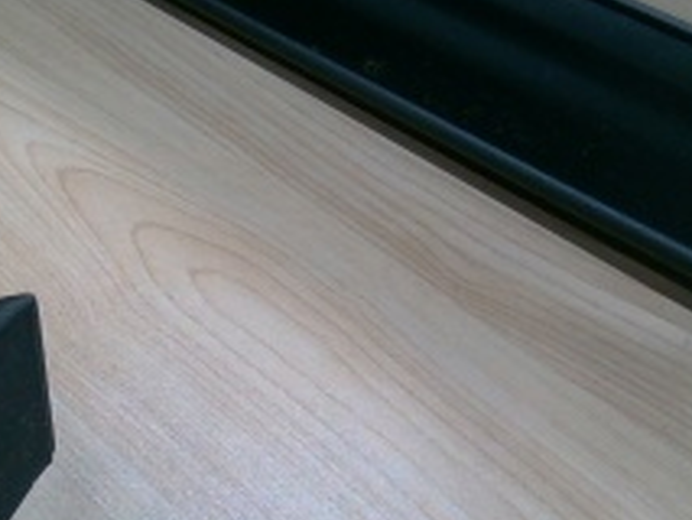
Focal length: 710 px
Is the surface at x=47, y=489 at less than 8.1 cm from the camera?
no
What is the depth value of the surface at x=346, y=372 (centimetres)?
about 23.0 cm
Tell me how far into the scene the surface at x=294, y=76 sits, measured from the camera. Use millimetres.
about 354 mm
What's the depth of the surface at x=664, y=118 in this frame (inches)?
about 14.3 in
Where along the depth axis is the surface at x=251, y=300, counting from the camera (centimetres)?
about 24.3 cm
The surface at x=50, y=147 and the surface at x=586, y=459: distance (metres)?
about 0.229 m
